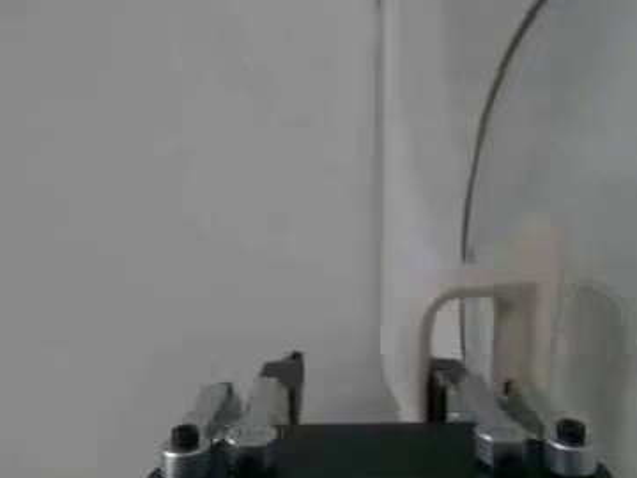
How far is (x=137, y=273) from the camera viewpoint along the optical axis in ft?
1.876

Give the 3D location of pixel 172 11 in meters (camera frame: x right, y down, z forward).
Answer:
(-0.127, -0.198, 0.504)

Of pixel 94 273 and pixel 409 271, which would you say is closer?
pixel 409 271

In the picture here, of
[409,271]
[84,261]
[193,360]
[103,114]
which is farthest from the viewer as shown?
[193,360]

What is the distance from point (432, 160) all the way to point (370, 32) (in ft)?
0.622

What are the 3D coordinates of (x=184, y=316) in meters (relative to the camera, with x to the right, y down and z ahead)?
(-0.135, 0.077, 0.590)

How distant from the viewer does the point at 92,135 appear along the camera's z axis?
1.732 ft

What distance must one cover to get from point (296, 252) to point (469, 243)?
0.270 meters

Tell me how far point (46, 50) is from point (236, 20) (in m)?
0.165

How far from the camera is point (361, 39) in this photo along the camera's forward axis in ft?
1.736

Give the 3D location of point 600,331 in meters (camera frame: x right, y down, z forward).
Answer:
(0.103, 0.034, 0.210)

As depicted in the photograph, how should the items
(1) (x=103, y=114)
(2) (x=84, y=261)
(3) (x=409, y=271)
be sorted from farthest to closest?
(2) (x=84, y=261) > (1) (x=103, y=114) > (3) (x=409, y=271)

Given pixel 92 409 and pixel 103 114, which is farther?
pixel 92 409

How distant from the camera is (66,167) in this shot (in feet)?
1.752

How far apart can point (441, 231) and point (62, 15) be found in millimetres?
370

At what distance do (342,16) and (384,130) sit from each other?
0.356 ft

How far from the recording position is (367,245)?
58.8cm

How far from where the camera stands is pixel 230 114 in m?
0.536

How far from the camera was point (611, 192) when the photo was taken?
199 millimetres

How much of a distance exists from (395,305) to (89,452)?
36.9cm

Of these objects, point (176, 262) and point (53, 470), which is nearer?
point (176, 262)

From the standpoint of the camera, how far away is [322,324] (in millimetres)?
609

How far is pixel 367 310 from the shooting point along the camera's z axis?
2.002ft
